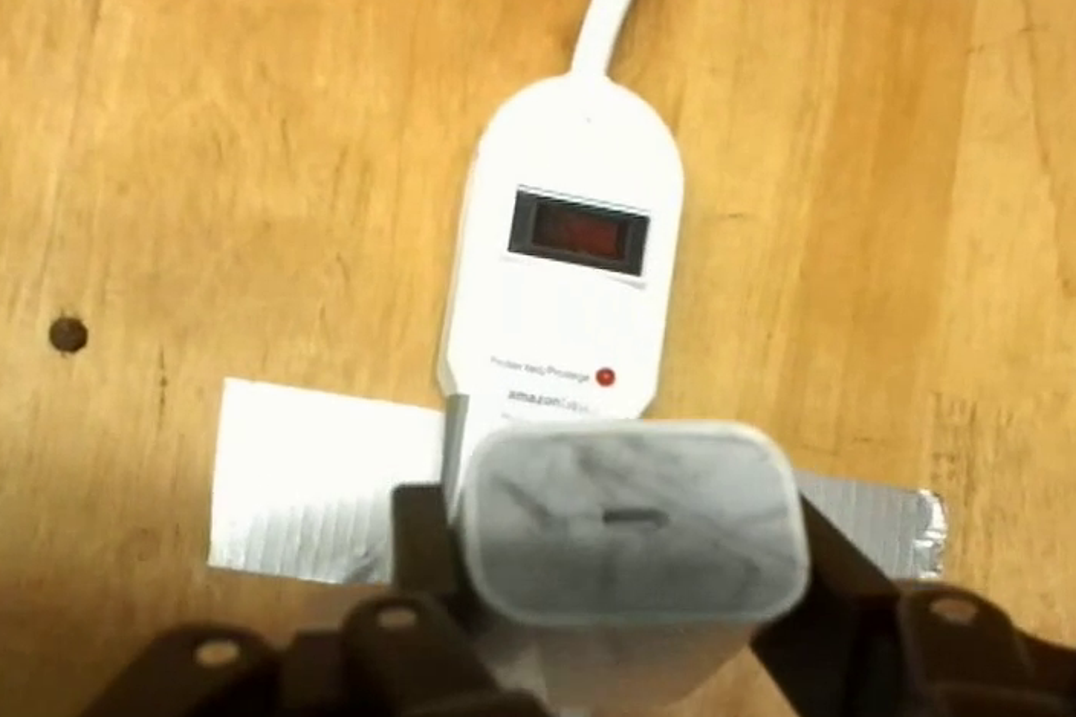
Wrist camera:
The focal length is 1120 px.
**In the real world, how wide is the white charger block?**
4.3 centimeters.

